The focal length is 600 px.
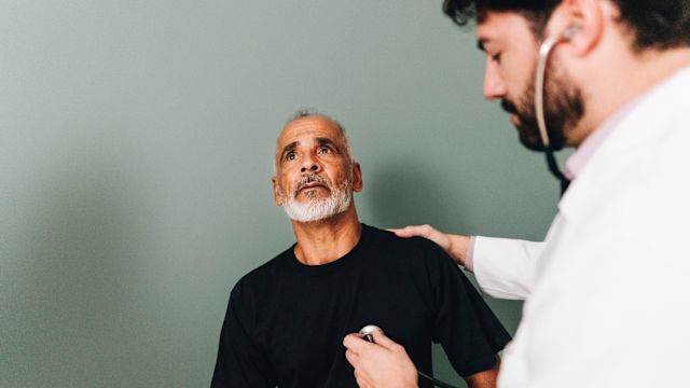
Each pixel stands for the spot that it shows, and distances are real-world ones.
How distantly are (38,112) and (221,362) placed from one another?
2.60 ft

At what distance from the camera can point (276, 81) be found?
173 centimetres

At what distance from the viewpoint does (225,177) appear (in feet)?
5.54

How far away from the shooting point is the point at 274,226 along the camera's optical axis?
173 centimetres

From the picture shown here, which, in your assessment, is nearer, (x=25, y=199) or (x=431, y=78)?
(x=25, y=199)

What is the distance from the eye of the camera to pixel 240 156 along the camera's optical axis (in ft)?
5.58

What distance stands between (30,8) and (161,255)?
0.72m

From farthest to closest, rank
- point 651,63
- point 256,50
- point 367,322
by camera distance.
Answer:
point 256,50 → point 367,322 → point 651,63

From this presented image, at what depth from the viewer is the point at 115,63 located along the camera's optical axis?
161 cm

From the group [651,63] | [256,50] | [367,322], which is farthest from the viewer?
[256,50]

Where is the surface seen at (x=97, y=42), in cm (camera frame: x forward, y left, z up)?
(160, 66, 40)

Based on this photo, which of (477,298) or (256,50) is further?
(256,50)

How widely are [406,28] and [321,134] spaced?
54cm

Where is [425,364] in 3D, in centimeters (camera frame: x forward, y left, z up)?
(138, -18, -39)

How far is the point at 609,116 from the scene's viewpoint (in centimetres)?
73

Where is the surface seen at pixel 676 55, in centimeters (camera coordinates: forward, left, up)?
(74, -41, 17)

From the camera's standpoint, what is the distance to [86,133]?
157 centimetres

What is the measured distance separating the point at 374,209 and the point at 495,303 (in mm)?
503

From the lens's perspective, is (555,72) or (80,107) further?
(80,107)

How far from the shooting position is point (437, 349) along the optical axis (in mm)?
1818

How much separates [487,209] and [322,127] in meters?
0.66

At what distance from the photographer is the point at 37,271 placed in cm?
152

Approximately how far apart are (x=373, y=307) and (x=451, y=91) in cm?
81
